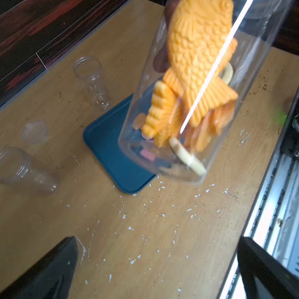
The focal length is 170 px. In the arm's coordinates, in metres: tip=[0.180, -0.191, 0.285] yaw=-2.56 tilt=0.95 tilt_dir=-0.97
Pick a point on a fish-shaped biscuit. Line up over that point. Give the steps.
Fish-shaped biscuit: pixel (199, 59)
Going straight down, the gripper lands at: (158, 245)
Error right in the picture ≈ 0.025 m
Error up in the picture ≈ 0.078 m
Picture right, in the arm's axes = (cos(yaw), sin(yaw)) = (cos(-2.56), sin(-2.56)) = (-0.836, -0.549)
Picture up, in the arm's axes = (-sin(yaw), cos(yaw)) = (0.549, -0.836)
Move = error right × picture right + error up × picture up = 0.025 × (-0.836, -0.549) + 0.078 × (0.549, -0.836) = (0.022, -0.079) m
Target = tip + move = (0.180, -0.191) + (0.022, -0.079) = (0.202, -0.270) m
Length of the move = √(0.022² + (-0.079)²) = 0.082 m
Lined up already (within 0.02 m)? 0.082 ≥ 0.02, so no
